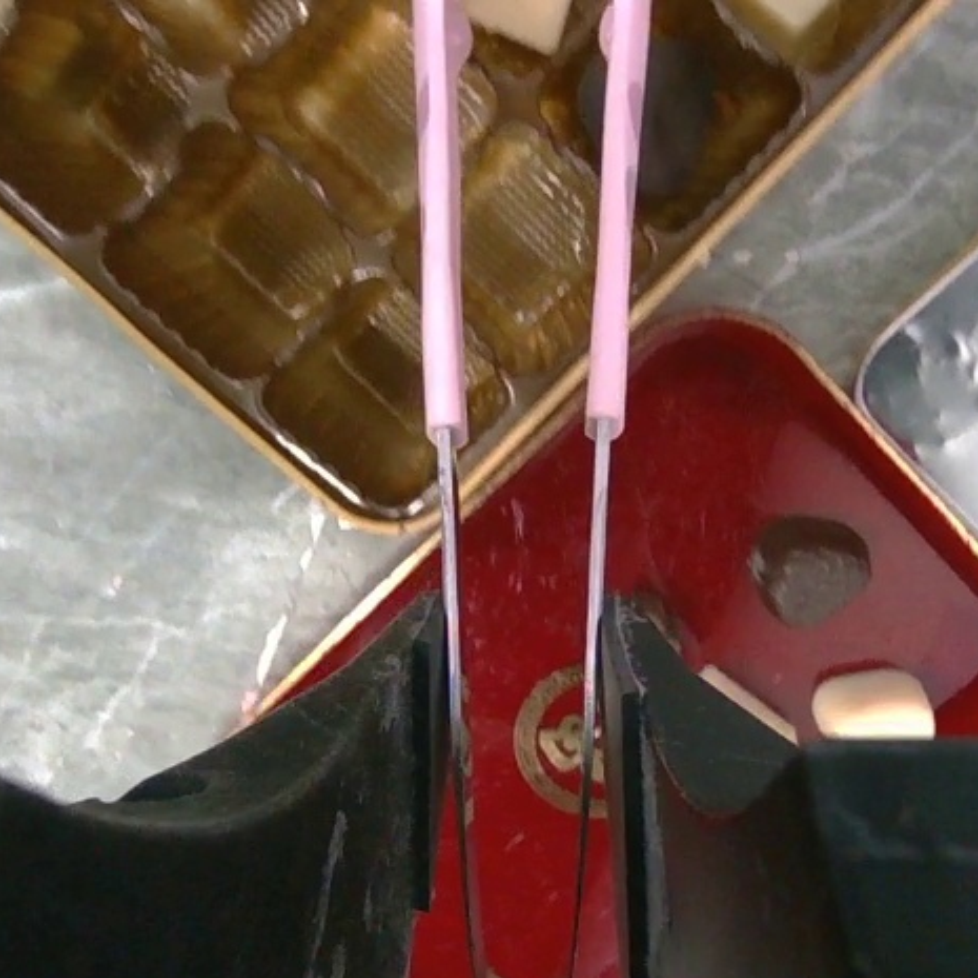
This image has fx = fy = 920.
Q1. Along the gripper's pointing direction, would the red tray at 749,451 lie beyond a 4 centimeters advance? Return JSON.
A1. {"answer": true}

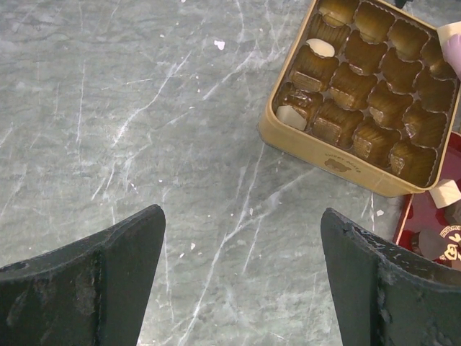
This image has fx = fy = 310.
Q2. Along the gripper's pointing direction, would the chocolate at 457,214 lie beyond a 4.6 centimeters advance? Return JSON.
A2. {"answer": true}

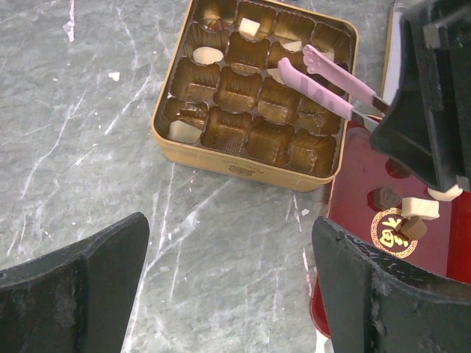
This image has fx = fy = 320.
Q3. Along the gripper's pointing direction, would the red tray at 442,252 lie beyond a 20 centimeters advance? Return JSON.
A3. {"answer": false}

